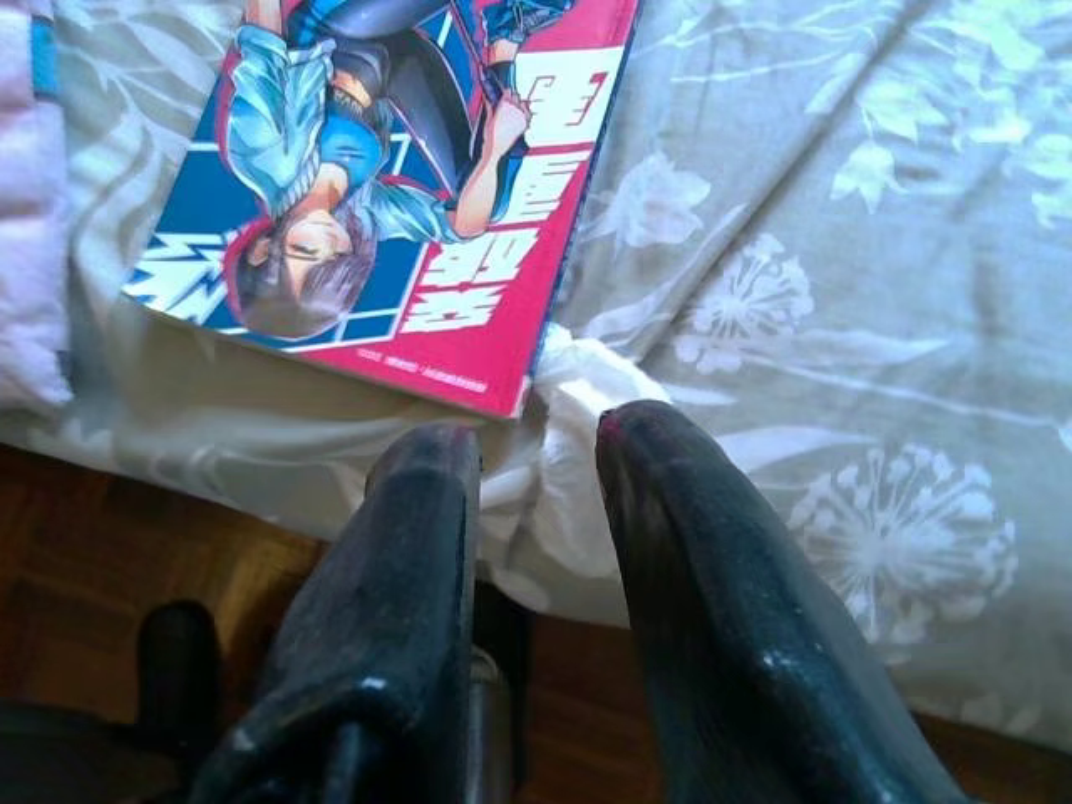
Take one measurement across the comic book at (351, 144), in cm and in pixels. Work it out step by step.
Actual span ~ 15.2 cm
Opposite edges: (209, 102), (577, 212)
Span in pixels = sqrt((577 - 209)**2 + (212 - 102)**2) = 384 px
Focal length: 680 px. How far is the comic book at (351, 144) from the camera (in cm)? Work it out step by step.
Distance from the camera = focal length * actual span / span in pixels = 680 * 15.2 / 384 = 26.9 cm
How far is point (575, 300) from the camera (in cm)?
26.9
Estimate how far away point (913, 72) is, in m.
0.293
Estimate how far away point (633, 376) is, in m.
0.250
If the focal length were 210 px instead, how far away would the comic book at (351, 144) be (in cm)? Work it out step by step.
Distance from the camera = focal length * actual span / span in pixels = 210 * 15.2 / 384 = 8.3 cm
